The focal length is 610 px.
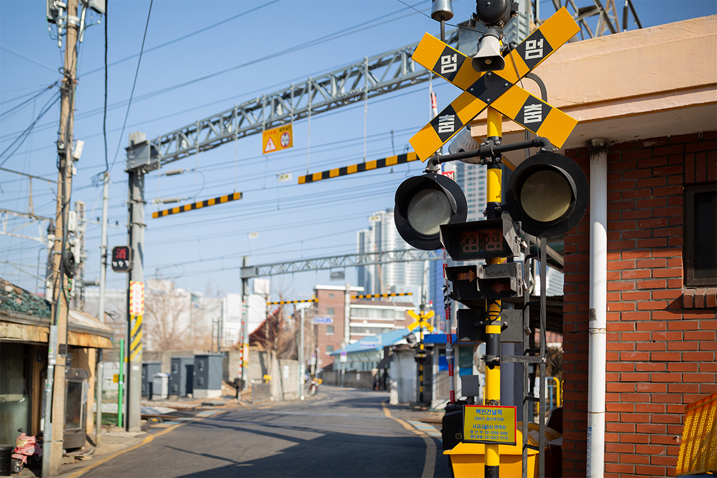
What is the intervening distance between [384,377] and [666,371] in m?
45.9

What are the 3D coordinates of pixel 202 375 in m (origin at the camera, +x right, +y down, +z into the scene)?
(-7.32, 6.38, 28.73)

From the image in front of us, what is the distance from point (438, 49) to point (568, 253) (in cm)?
255

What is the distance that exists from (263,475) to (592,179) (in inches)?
267

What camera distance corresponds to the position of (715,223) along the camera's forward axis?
5.62 metres

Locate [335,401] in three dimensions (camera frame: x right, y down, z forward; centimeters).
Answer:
(-117, 811, 3048)

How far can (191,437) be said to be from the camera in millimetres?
14562

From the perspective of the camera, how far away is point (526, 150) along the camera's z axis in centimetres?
547

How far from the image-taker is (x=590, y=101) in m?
5.77

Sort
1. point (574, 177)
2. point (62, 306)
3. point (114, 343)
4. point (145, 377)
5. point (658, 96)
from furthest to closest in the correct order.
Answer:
point (145, 377) > point (114, 343) > point (62, 306) > point (658, 96) > point (574, 177)

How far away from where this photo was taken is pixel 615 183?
5.99 metres

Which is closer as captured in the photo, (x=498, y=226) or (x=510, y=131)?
(x=498, y=226)

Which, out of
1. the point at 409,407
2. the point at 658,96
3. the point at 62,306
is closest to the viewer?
the point at 658,96

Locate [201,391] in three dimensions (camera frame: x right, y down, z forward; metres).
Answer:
(-7.39, 7.21, 28.88)

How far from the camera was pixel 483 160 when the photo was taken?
477cm

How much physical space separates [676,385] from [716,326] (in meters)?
0.63

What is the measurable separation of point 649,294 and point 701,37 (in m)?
2.34

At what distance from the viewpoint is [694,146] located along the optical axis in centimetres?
571

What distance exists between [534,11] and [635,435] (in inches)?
364

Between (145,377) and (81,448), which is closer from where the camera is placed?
(81,448)

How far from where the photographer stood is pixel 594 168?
6059 millimetres

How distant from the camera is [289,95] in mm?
17578

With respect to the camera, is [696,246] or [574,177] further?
[696,246]
